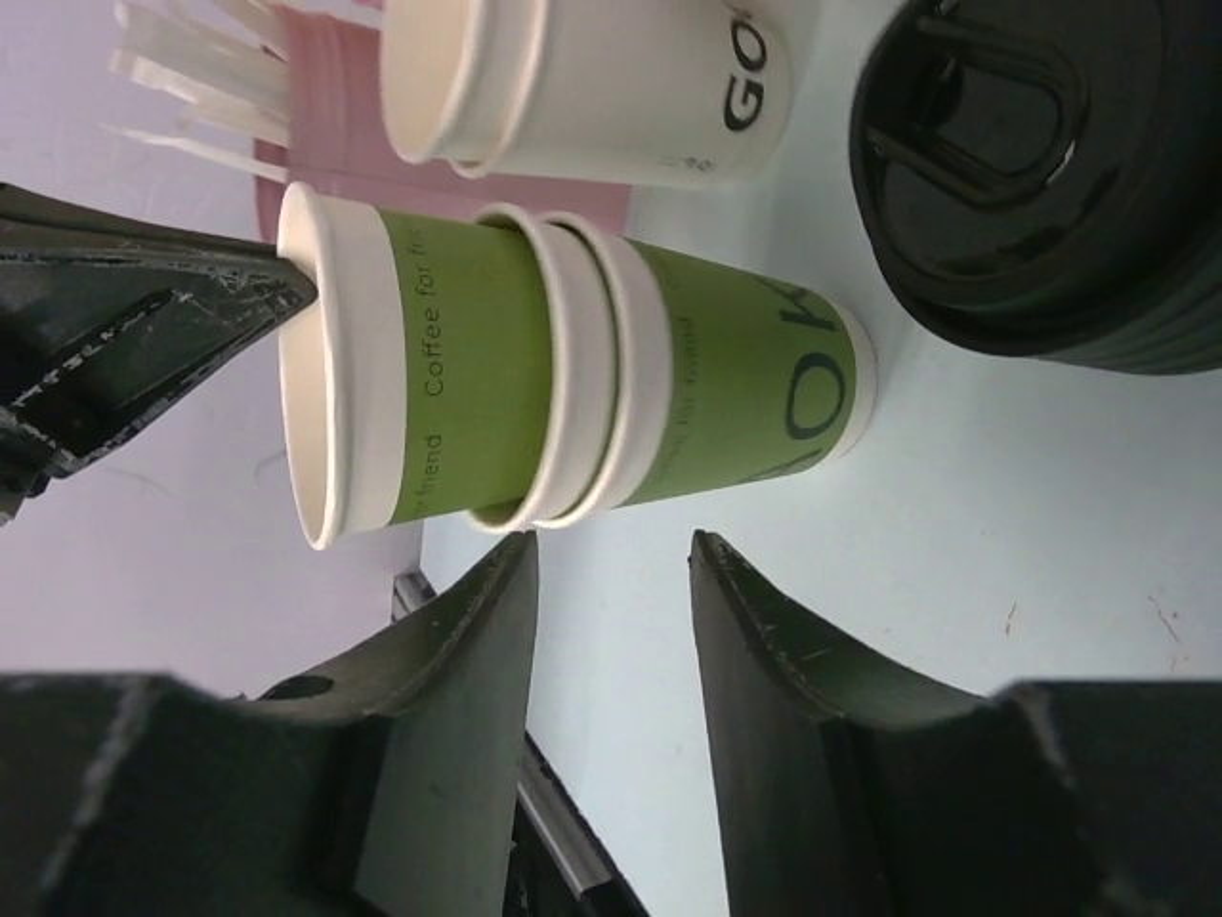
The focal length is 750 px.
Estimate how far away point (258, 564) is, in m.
0.639
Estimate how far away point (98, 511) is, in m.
0.559
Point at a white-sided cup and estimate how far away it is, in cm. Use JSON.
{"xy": [583, 354], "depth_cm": 17.1}
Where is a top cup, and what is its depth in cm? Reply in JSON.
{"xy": [625, 90], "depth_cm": 22.7}
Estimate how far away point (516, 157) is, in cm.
23.9
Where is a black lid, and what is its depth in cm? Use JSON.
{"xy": [1037, 153], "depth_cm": 13.5}
